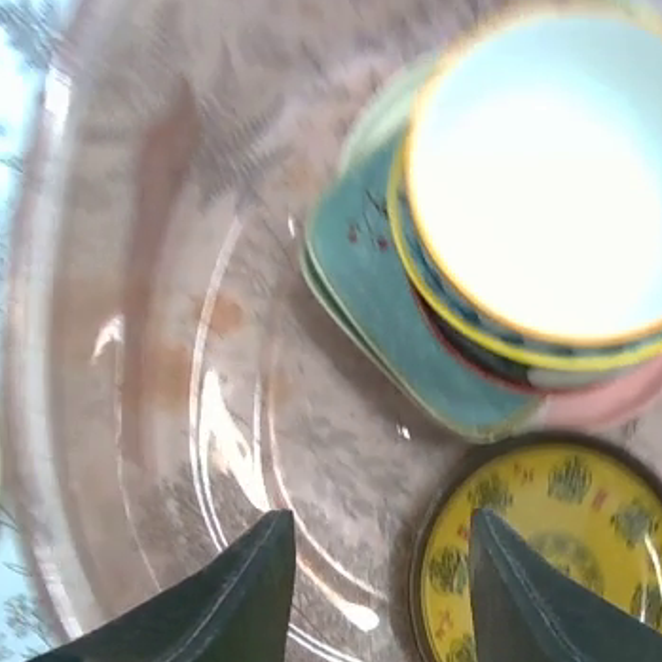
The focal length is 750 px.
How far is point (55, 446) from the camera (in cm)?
18.9
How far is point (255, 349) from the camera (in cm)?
35.7
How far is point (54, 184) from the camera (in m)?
0.19
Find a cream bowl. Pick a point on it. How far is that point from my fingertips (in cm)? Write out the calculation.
Where the fingertips would meet: at (380, 529), depth ~ 14.9 cm
Cream bowl: at (579, 154), depth ~ 24.9 cm
Ahead = object depth - fingertip depth = 24.9 - 14.9 = 10.0 cm
Right of the fingertips ~ 6.6 cm
Down from the fingertips ~ -11.3 cm
Distance = sqrt(ahead**2 + right**2 + down**2) = sqrt(10.0**2 + 6.6**2 + (-11.3)**2) = 16.5 cm
